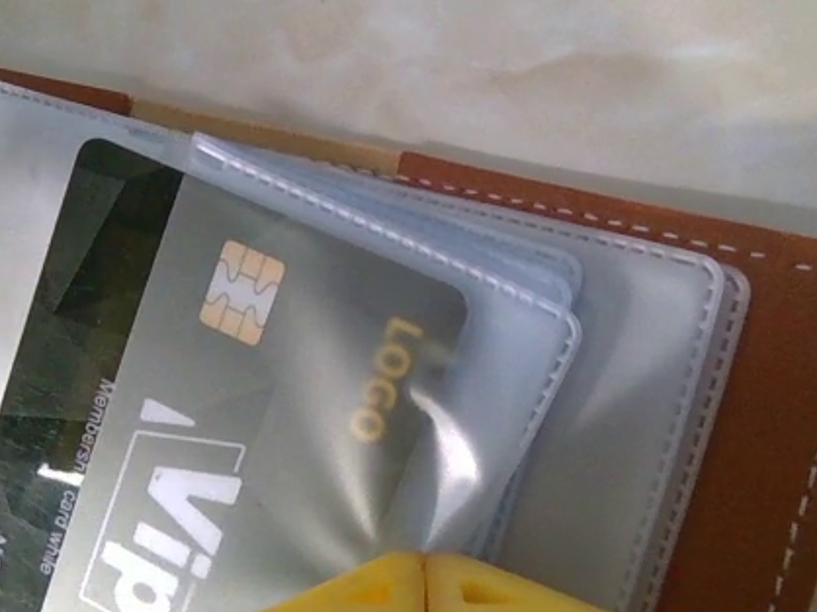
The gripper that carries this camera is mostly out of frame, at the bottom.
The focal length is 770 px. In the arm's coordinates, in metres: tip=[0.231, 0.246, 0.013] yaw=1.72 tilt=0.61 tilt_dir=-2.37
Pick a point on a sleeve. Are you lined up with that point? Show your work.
Sleeve: at (184, 474)
Spot straight below the gripper: (439, 582)
Offset right in the image: about -0.029 m
Offset up in the image: about 0.014 m
Image right, in the arm's axes = (cos(yaw), sin(yaw)) = (cos(1.72), sin(1.72)) = (-0.149, 0.989)
Image up, in the arm's axes = (-sin(yaw), cos(yaw)) = (-0.989, -0.149)
Move = offset right * image right + offset up * image up = -0.029 * (-0.149, 0.989) + 0.014 * (-0.989, -0.149) = (-0.010, -0.031) m
Target = tip + move = (0.231, 0.246) + (-0.010, -0.031) = (0.221, 0.215) m
Length of the move = sqrt((-0.010)^2 + (-0.031)^2) = 0.033 m
Lined up (within 0.02 m)? 0.033 >= 0.02, so no
